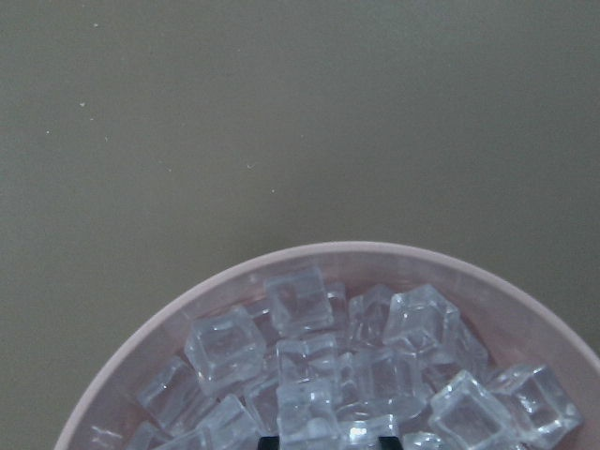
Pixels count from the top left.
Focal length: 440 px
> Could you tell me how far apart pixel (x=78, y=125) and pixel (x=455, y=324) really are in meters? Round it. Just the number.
0.22
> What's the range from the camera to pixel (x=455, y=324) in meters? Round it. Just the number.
0.17
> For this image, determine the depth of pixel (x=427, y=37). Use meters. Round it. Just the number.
0.26
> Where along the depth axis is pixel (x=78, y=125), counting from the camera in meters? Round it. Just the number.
0.25
